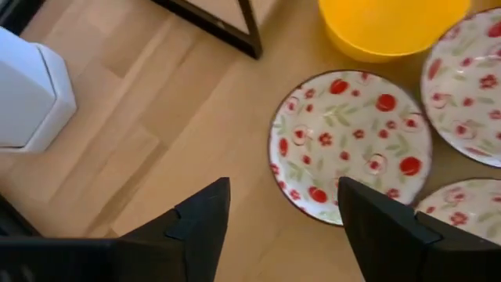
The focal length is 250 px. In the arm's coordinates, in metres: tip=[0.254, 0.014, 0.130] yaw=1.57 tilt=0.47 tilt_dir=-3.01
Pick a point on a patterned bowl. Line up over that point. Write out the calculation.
Patterned bowl: at (350, 129)
Spot straight below the gripper: (274, 180)
Offset right in the picture ≈ 0.078 m
Offset up in the picture ≈ 0.050 m
Picture right, in the arm's axes = (cos(yaw), sin(yaw)) = (cos(1.57), sin(1.57)) = (0.001, 1.000)
Picture up, in the arm's axes = (-sin(yaw), cos(yaw)) = (-1.000, 0.001)
Move = offset right * picture right + offset up * picture up = 0.078 * (0.001, 1.000) + 0.050 * (-1.000, 0.001) = (-0.050, 0.078) m
Target = tip + move = (0.254, 0.014) + (-0.050, 0.078) = (0.204, 0.092) m
Distance to move = sqrt((-0.050)^2 + 0.078^2) = 0.093 m
Lined up before moving (within 0.02 m)? 0.093 >= 0.02, so no
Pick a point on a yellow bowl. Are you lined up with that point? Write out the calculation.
Yellow bowl: at (381, 30)
Spot straight below the gripper: (274, 180)
Offset right in the picture ≈ 0.113 m
Offset up in the picture ≈ 0.150 m
Picture right, in the arm's axes = (cos(yaw), sin(yaw)) = (cos(1.57), sin(1.57)) = (0.001, 1.000)
Picture up, in the arm's axes = (-sin(yaw), cos(yaw)) = (-1.000, 0.001)
Move = offset right * picture right + offset up * picture up = 0.113 * (0.001, 1.000) + 0.150 * (-1.000, 0.001) = (-0.150, 0.113) m
Target = tip + move = (0.254, 0.014) + (-0.150, 0.113) = (0.104, 0.127) m
Distance to move = sqrt((-0.150)^2 + 0.113^2) = 0.188 m
Lined up (within 0.02 m)? 0.188 >= 0.02, so no
